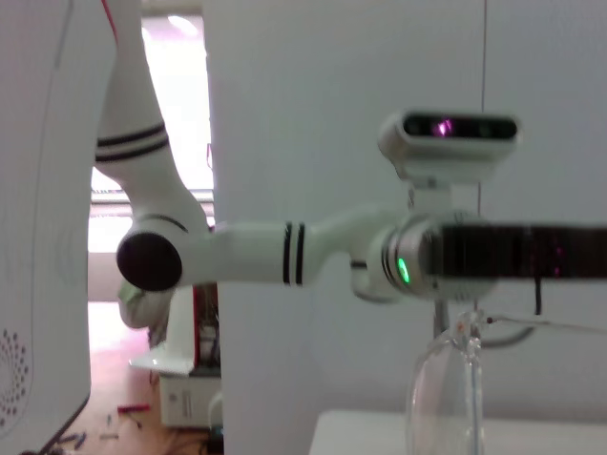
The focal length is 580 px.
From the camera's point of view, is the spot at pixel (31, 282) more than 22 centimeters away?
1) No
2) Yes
2
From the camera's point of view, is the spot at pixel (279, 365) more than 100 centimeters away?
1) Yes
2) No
2
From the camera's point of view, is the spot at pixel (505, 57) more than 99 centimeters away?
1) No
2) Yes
1
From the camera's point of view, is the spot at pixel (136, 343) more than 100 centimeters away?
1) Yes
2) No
1
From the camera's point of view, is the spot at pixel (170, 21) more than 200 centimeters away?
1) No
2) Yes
2
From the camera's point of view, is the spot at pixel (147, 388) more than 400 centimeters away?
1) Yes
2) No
2
